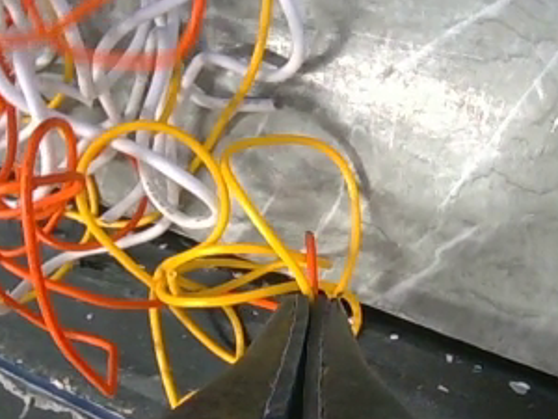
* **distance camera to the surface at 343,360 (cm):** 11
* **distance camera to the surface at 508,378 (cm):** 16
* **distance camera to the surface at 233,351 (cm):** 19
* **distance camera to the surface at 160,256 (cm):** 20
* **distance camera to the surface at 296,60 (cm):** 16
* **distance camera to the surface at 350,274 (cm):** 17
